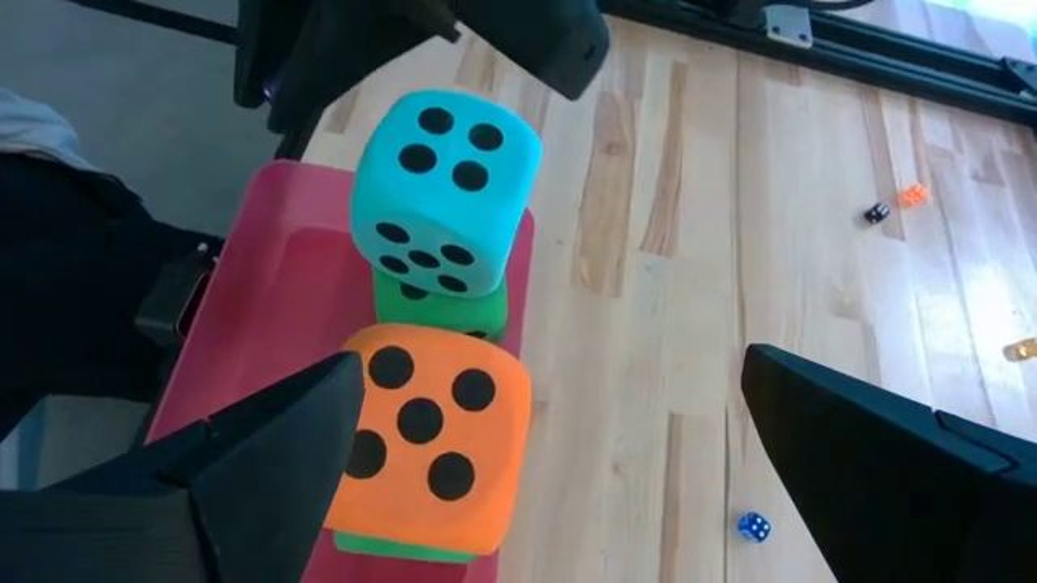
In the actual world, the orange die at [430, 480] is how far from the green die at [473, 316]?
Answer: ~13.0 cm.
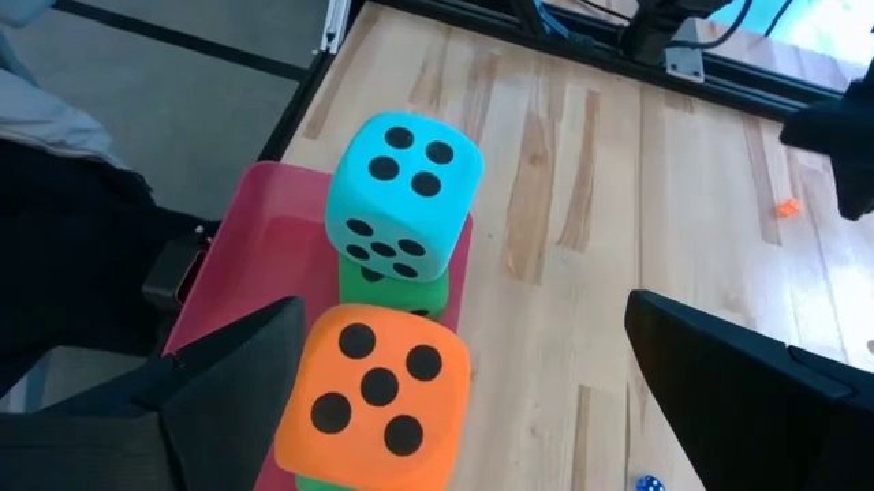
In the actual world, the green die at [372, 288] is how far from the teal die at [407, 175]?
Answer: ~9.1 cm.
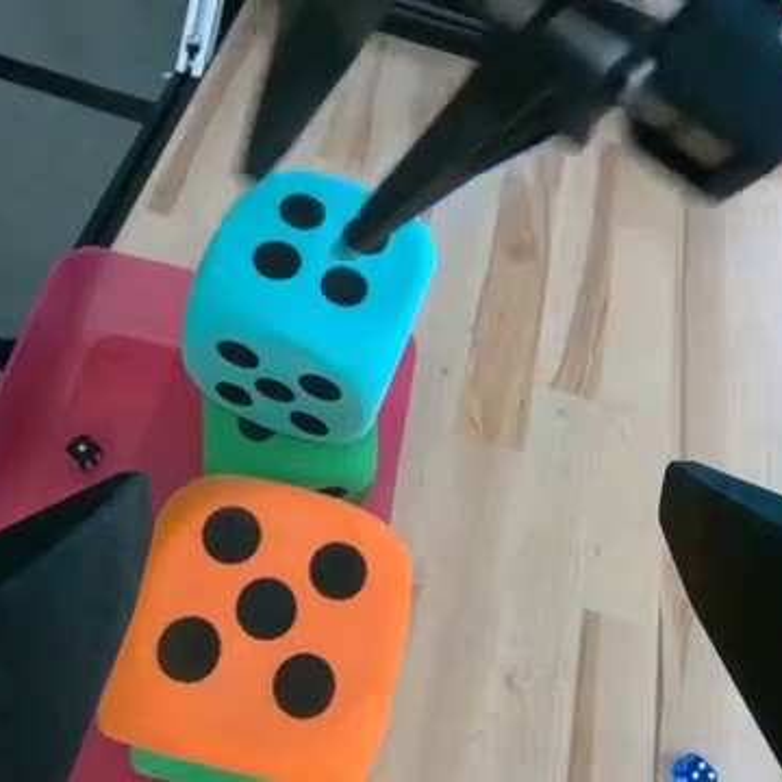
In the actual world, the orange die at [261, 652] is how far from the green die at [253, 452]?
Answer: ~12.2 cm.
